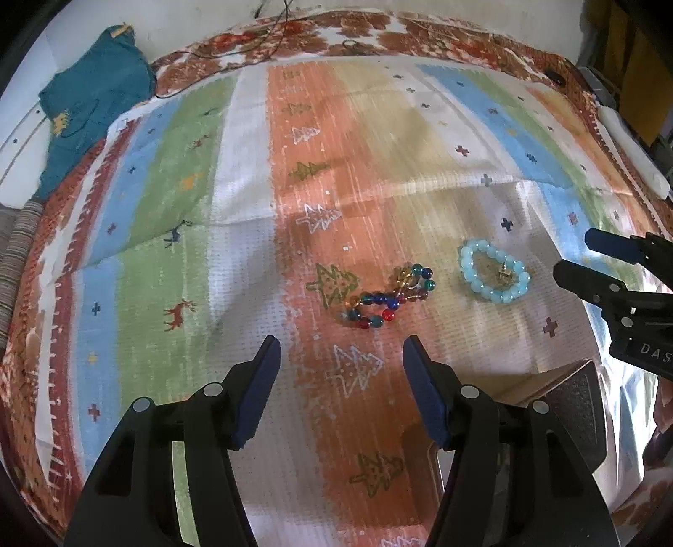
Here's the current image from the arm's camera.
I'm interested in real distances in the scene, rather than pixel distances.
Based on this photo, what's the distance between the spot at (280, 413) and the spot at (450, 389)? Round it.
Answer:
Roughly 0.12 m.
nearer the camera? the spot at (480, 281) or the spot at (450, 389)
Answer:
Should be the spot at (450, 389).
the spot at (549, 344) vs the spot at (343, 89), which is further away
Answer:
The spot at (343, 89) sits farther back.
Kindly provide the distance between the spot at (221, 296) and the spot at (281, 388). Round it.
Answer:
About 0.09 m, straight-line.
